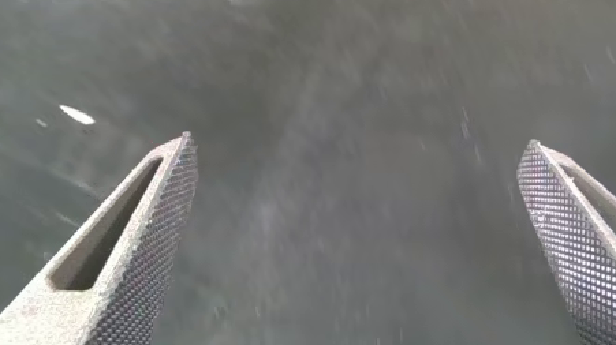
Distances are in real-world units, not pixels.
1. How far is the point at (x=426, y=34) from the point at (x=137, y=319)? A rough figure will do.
0.28 m
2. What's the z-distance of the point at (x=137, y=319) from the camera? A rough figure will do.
0.09 m
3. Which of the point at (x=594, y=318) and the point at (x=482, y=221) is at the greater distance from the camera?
The point at (x=482, y=221)
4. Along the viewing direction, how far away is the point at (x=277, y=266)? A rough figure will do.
0.28 m
